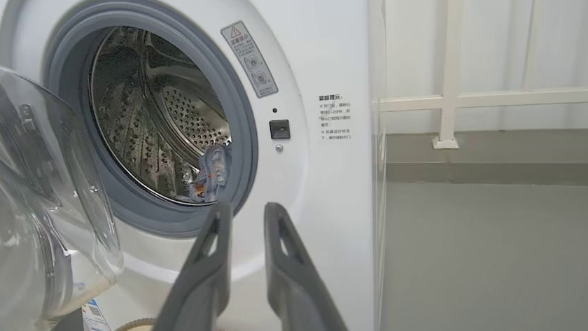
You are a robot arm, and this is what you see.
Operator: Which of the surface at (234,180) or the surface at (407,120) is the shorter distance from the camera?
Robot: The surface at (234,180).
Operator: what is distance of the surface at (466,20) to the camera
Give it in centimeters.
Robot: Roughly 95.9 cm.
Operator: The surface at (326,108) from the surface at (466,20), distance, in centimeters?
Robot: Roughly 82.1 cm.
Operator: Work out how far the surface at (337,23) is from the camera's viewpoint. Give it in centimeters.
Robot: Roughly 29.8 cm.
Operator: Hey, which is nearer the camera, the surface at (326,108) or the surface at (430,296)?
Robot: The surface at (326,108).
